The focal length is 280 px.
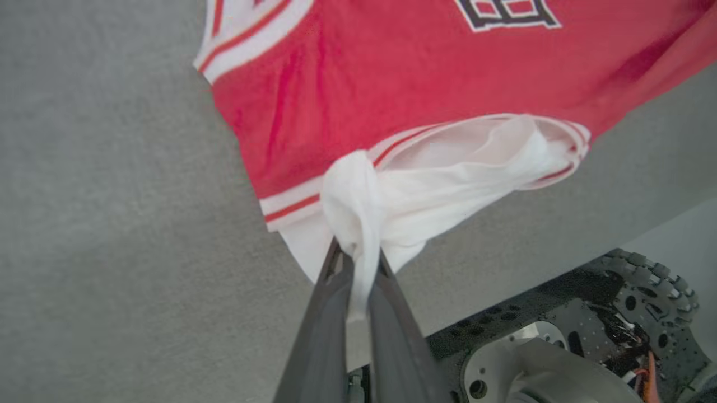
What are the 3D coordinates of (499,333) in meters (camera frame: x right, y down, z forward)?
(0.194, 0.190, 0.366)

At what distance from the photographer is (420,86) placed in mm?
147

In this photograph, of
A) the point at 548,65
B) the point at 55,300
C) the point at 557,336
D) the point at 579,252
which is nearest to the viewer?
the point at 55,300

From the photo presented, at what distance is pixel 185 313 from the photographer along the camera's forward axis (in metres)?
0.138

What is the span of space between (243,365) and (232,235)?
7.5 centimetres

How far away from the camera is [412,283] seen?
0.165m

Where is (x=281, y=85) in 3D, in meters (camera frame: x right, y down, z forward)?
(-0.036, -0.052, 0.131)

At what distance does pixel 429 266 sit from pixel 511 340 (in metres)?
0.304

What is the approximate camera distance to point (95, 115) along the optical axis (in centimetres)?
12.5

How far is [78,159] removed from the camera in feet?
0.408

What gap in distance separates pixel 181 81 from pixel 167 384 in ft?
0.518

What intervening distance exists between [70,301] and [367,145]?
0.167m

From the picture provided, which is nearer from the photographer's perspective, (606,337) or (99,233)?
(99,233)

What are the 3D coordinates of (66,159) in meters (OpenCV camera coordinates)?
(-0.138, -0.016, 0.124)

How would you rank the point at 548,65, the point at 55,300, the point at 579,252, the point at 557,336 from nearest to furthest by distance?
the point at 55,300 → the point at 548,65 → the point at 579,252 → the point at 557,336

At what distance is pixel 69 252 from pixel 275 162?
109 millimetres

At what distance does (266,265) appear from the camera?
0.144 m

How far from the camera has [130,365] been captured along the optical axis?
0.136 m

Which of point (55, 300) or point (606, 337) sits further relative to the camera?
point (606, 337)

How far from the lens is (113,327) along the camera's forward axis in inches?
5.21

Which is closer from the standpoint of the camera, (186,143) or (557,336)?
(186,143)

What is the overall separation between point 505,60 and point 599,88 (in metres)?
0.068

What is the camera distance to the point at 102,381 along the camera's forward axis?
0.441 feet
